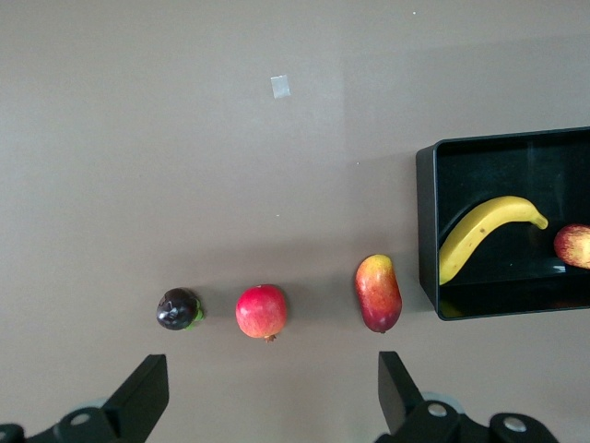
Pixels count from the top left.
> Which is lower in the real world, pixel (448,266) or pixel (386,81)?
Pixel (386,81)
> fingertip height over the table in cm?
40.0 cm
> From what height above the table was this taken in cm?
55.0 cm
